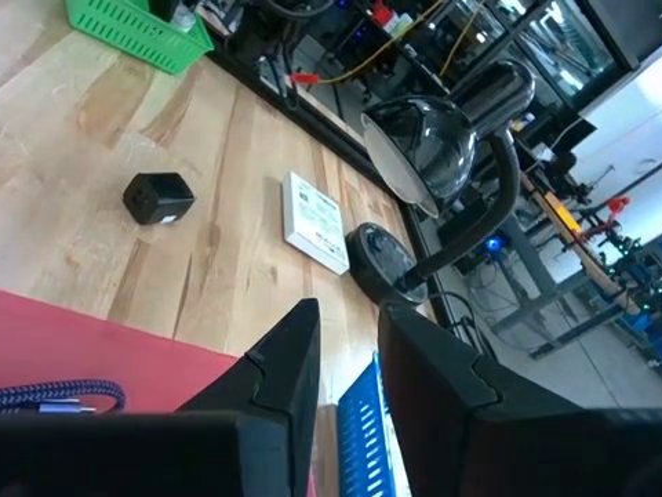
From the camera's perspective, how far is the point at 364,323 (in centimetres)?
48.1

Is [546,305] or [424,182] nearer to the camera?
[424,182]

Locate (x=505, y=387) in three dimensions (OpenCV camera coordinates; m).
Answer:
(0.025, 0.020, 0.067)

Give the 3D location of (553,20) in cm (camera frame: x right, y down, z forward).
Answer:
(215.2, -220.6, 437.1)

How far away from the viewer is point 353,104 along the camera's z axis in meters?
3.593

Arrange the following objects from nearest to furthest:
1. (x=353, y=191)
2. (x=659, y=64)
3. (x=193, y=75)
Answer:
(x=193, y=75) → (x=353, y=191) → (x=659, y=64)

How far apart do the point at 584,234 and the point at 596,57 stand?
2074mm

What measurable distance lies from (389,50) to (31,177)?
3.705m

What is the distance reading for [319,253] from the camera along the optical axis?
19.03 inches

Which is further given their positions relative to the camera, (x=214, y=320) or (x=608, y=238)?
(x=608, y=238)

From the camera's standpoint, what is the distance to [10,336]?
0.611 ft

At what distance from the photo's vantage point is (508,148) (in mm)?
456

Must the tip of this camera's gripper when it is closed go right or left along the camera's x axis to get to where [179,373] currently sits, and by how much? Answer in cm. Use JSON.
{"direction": "left", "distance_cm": 8.7}

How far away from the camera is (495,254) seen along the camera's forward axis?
11.634 ft

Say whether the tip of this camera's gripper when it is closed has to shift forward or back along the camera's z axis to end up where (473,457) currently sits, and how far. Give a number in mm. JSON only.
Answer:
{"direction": "back", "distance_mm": 48}

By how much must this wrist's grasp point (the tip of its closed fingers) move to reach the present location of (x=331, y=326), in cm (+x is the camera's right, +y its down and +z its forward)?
(-0.6, 5.7, 32.5)

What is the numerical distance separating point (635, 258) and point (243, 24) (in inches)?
141.13

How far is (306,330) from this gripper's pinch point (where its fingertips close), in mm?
26

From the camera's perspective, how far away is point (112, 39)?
459 mm

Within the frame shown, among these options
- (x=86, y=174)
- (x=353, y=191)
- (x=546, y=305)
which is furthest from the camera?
(x=546, y=305)

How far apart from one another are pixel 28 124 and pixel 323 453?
1.056ft

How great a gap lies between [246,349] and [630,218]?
4.403 metres

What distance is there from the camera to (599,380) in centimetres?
362.3

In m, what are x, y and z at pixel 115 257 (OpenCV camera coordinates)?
(-0.148, 0.006, 0.303)

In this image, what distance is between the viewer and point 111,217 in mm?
322

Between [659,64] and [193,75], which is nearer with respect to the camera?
[193,75]

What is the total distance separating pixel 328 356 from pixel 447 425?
1.119ft
